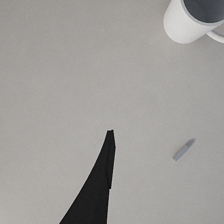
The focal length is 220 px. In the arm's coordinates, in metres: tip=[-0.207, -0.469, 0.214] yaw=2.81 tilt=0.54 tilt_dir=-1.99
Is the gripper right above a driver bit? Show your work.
Driver bit: at (180, 152)
Spot straight below the gripper: (145, 101)
Gap right in the picture ≈ 0.056 m
Gap up in the picture ≈ -0.083 m
Picture right, in the arm's axes = (cos(yaw), sin(yaw)) = (cos(2.81), sin(2.81)) = (-0.946, 0.326)
Picture up, in the arm's axes = (-sin(yaw), cos(yaw)) = (-0.326, -0.946)
Move = gap right * picture right + gap up * picture up = 0.056 * (-0.946, 0.326) + (-0.083) * (-0.326, -0.946) = (-0.026, 0.097) m
Goal = tip + move = (-0.207, -0.469) + (-0.026, 0.097) = (-0.233, -0.372) m
Distance to move = sqrt((-0.026)^2 + 0.097^2) = 0.100 m
Lined up (within 0.02 m)? 0.100 >= 0.02, so no
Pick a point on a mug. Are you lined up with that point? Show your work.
Mug: at (204, 12)
Spot straight below the gripper: (145, 101)
Gap right in the picture ≈ 0.090 m
Gap up in the picture ≈ 0.134 m
Picture right, in the arm's axes = (cos(yaw), sin(yaw)) = (cos(2.81), sin(2.81)) = (-0.946, 0.326)
Picture up, in the arm's axes = (-sin(yaw), cos(yaw)) = (-0.326, -0.946)
Move = gap right * picture right + gap up * picture up = 0.090 * (-0.946, 0.326) + 0.134 * (-0.326, -0.946) = (-0.129, -0.097) m
Goal = tip + move = (-0.207, -0.469) + (-0.129, -0.097) = (-0.336, -0.566) m
Distance to move = sqrt((-0.129)^2 + (-0.097)^2) = 0.161 m
Lined up (within 0.02 m)? 0.161 >= 0.02, so no
